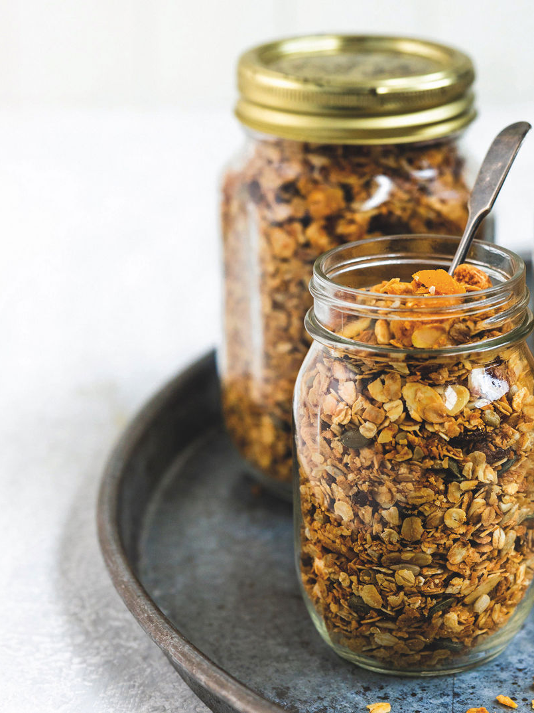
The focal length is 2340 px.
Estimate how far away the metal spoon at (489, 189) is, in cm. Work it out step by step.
Edges: (521, 121), (448, 273)
Real span across the view: about 5.5 cm
Span in the image = sqrt((521 - 448)^2 + (273 - 121)^2) = 169 px
Distance = focal length * real span / span in the image = 2340 * 5.5 / 169 = 76.2 cm
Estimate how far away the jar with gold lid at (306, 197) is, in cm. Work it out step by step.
Edges: (332, 34), (288, 486)
Real span across the view: about 15.9 cm
Span in the image = sqrt((332 - 288)^2 + (486 - 34)^2) = 454 px
Distance = focal length * real span / span in the image = 2340 * 15.9 / 454 = 82.0 cm
